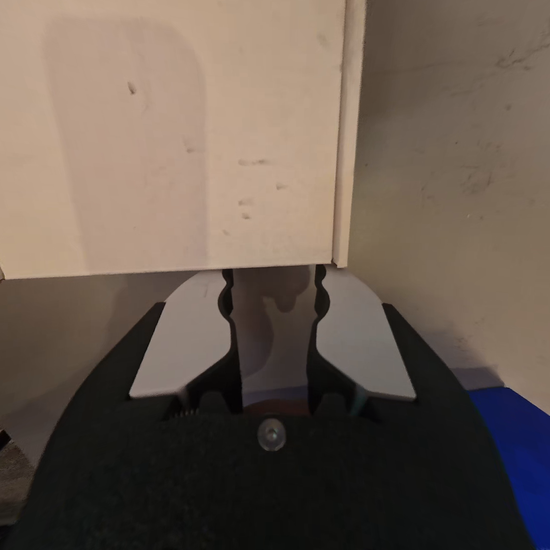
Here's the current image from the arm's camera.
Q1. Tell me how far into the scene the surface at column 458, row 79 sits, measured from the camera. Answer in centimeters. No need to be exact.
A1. 13 cm

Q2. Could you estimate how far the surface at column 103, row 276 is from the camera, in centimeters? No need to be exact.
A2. 16 cm

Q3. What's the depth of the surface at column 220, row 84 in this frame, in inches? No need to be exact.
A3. 3 in

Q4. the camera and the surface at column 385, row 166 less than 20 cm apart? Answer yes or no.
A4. yes

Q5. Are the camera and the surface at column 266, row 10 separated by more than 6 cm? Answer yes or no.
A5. yes

